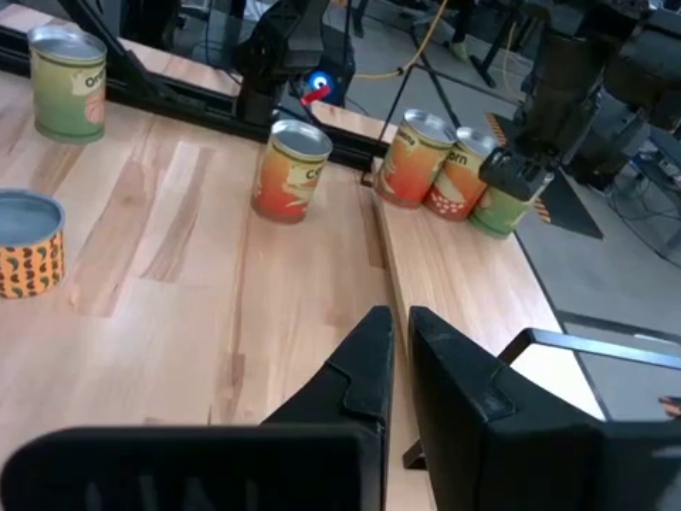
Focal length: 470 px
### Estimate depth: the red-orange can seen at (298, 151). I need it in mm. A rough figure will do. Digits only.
478

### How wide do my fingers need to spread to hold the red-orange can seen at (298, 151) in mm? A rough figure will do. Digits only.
61

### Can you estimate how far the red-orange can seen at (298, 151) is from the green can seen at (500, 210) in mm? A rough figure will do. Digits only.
261

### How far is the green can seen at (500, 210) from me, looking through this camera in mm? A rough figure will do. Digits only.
579

